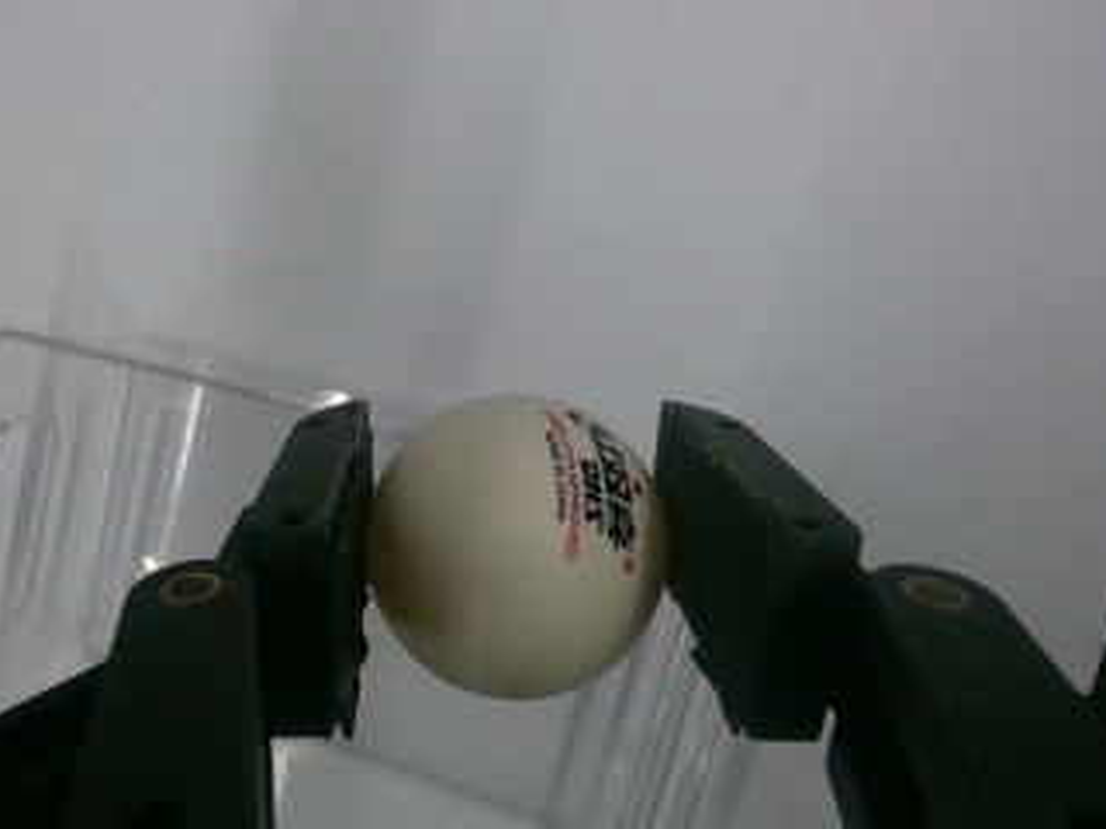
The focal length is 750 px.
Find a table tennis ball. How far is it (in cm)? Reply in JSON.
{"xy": [516, 533], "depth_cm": 7.6}
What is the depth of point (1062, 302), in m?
0.250
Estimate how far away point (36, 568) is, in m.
0.359
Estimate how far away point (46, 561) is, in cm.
35.7
